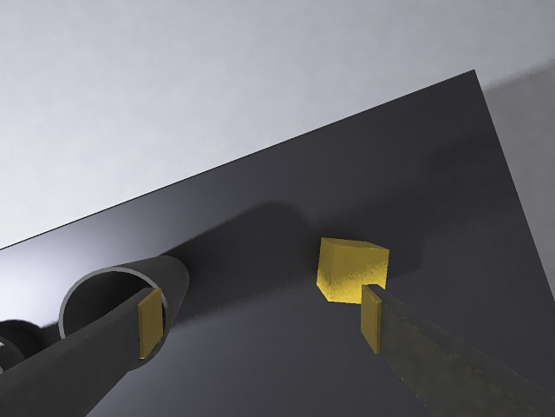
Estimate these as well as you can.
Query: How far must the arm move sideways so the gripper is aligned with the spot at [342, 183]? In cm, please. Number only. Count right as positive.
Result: 8.6
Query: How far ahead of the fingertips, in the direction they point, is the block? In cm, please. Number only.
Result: 13.5
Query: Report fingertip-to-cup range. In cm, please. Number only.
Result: 20.5
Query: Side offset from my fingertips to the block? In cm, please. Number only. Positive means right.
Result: 7.9
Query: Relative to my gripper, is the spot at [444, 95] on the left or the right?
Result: right
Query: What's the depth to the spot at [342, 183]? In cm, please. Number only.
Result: 31.1
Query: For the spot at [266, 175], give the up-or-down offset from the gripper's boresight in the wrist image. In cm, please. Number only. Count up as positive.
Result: 6.8
